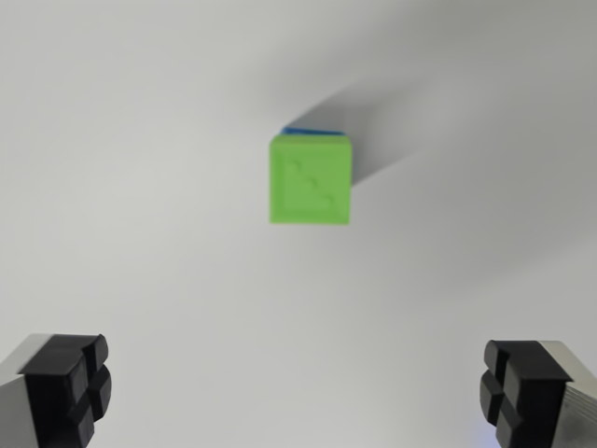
Of the spot at <453, 394> and the spot at <422, 20>, the one in front from the camera's view is the spot at <422, 20>.
The direct distance between the spot at <453, 394> and the spot at <343, 230> works out to 20.6 cm.
Relative to the camera, the spot at <395, 309> sits at a depth of 45.0 cm.
A straight line from the spot at <510, 280> to the spot at <434, 70> would be 20.4 cm long.
In the real scene, the spot at <395, 309> and the spot at <422, 20> are separated by 25.3 cm, point to point.
The camera is separated from the spot at <100, 258> by 43.6 cm.
The image puts the spot at <510, 280> at a depth of 44.0 cm.
